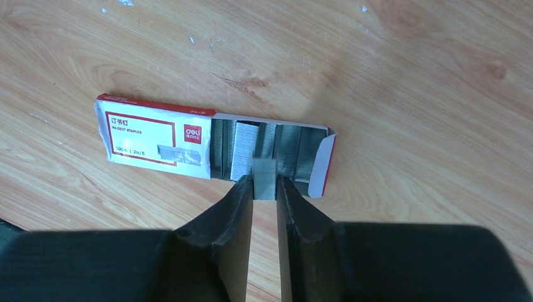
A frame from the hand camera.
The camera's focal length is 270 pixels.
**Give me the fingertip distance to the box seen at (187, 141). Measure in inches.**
The gap is 1.7 in.

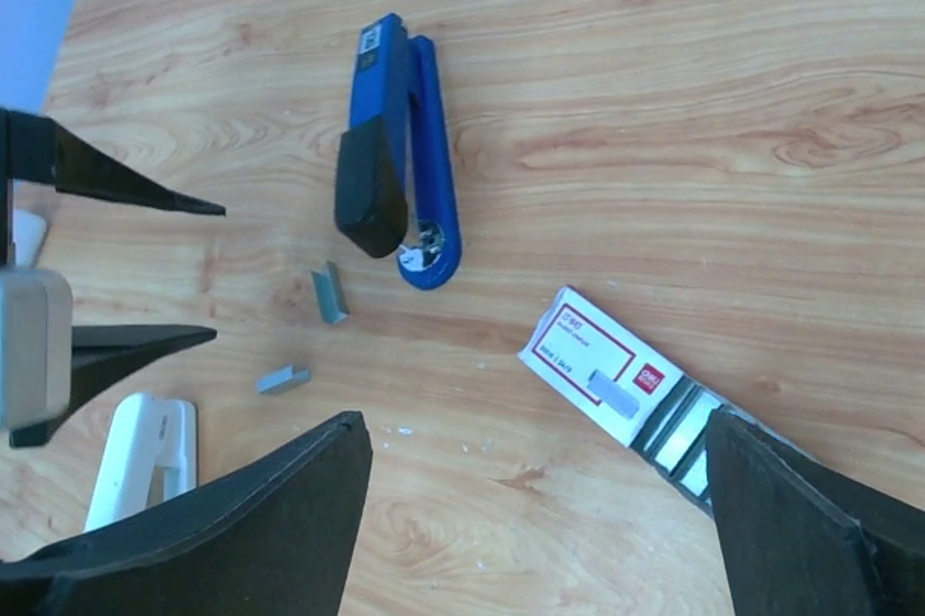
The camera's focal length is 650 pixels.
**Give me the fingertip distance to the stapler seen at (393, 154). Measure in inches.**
The gap is 8.1 in.

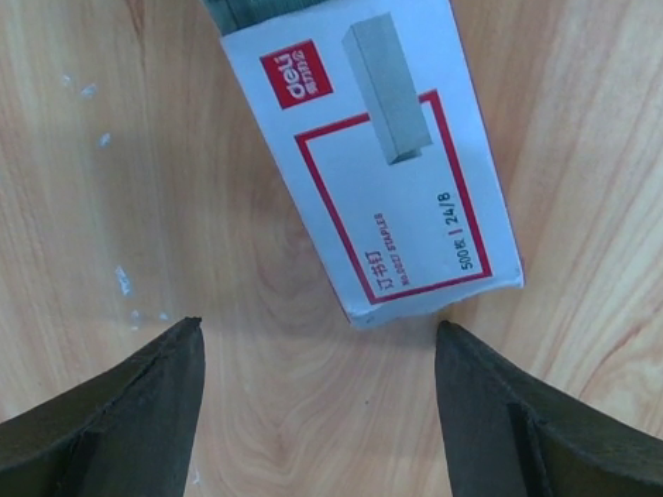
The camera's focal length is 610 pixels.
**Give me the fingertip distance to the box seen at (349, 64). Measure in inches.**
The gap is 2.7 in.

